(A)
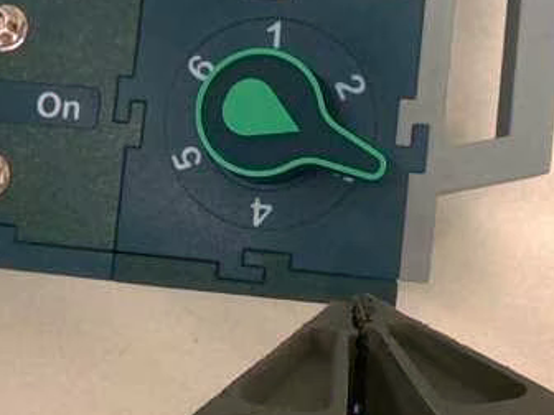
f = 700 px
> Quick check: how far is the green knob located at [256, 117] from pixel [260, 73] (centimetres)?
1.5 centimeters
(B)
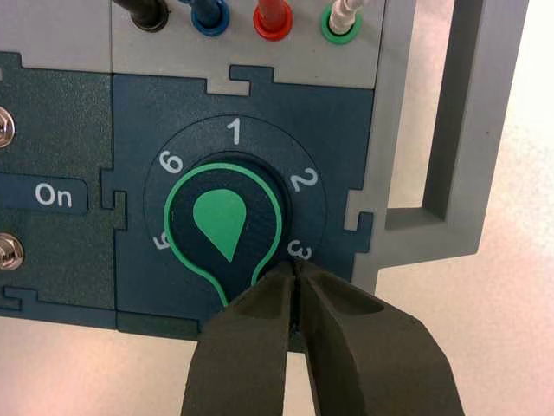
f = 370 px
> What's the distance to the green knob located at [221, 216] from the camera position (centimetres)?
12.7 centimeters
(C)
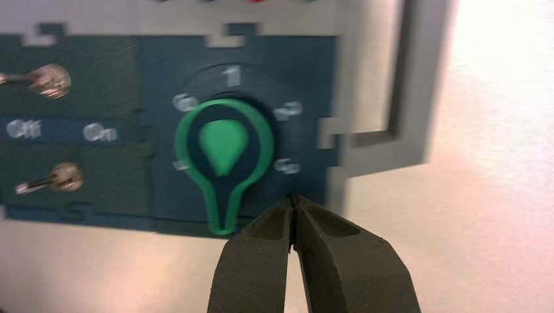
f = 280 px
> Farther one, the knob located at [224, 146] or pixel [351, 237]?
the knob located at [224, 146]
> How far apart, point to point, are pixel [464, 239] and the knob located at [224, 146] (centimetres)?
23.3 centimeters
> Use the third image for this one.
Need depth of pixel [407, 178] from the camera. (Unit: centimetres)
23.1 centimeters
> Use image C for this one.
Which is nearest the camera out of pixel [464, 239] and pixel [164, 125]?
pixel [164, 125]
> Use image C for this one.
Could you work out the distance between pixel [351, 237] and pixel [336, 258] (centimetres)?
1.5 centimeters
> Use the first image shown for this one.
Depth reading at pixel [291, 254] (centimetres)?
24.4 centimeters
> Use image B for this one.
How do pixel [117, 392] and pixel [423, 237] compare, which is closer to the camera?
pixel [423, 237]
